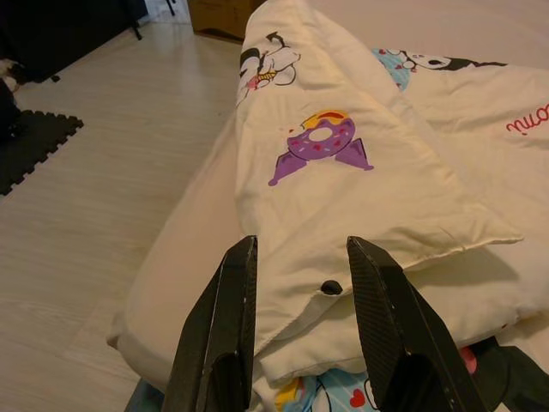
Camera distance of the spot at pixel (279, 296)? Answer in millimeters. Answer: Approximately 291 mm
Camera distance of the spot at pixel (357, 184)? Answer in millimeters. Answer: Approximately 350 mm
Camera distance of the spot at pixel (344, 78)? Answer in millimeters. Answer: Approximately 480 mm
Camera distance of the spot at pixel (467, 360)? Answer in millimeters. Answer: Approximately 316 mm
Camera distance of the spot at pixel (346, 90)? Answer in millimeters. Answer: Approximately 458 mm
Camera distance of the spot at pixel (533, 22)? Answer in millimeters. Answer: Approximately 830 mm
